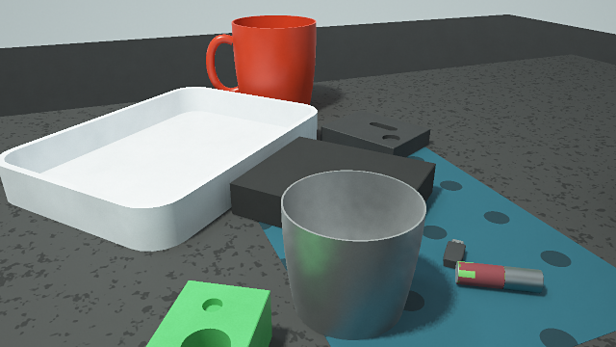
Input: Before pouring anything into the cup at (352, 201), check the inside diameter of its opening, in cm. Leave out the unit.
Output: 7.6
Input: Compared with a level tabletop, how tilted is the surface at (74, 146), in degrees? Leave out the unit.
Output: 90
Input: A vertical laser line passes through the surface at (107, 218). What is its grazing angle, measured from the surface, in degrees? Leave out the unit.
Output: 0
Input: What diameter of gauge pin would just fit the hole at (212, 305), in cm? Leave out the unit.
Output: 1.0
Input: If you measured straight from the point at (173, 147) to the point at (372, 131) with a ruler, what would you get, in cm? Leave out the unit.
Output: 20.3
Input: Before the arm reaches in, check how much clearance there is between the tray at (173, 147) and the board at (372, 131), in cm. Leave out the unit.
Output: 0.4
